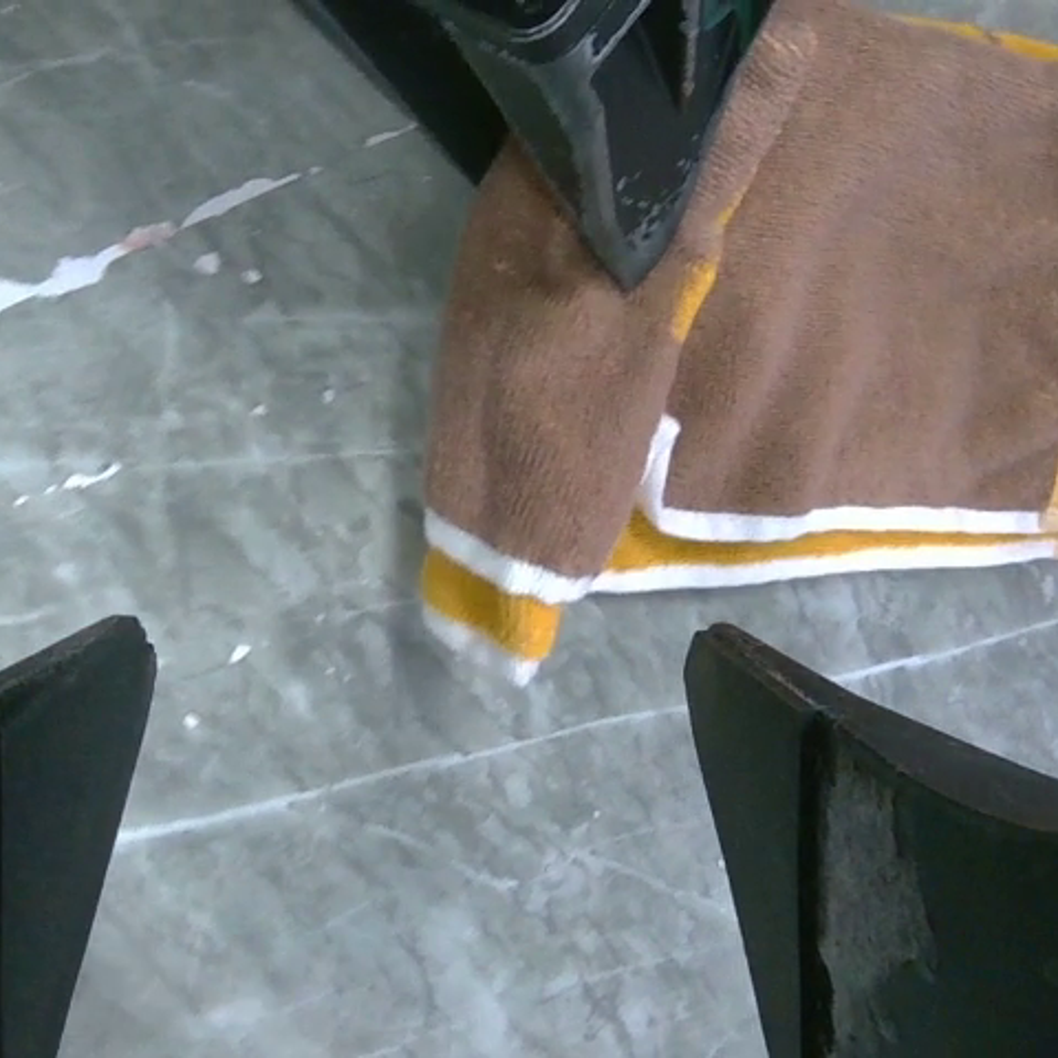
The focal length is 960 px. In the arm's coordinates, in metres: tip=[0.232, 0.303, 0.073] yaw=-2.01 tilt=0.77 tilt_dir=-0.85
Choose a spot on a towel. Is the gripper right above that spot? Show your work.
Towel: pixel (843, 406)
Going straight down, the gripper lands at: (321, 560)
Error right in the picture ≈ 0.121 m
Error up in the picture ≈ 0.031 m
Picture right, in the arm's axes = (cos(yaw), sin(yaw)) = (cos(-2.01), sin(-2.01)) = (-0.425, -0.905)
Picture up, in the arm's axes = (-sin(yaw), cos(yaw)) = (0.905, -0.425)
Move = error right * picture right + error up * picture up = 0.121 * (-0.425, -0.905) + 0.031 * (0.905, -0.425) = (-0.023, -0.123) m
Goal = tip + move = (0.232, 0.303) + (-0.023, -0.123) = (0.209, 0.180) m
Length of the move = sqrt((-0.023)^2 + (-0.123)^2) = 0.125 m
Lined up (within 0.02 m)? 0.125 >= 0.02, so no
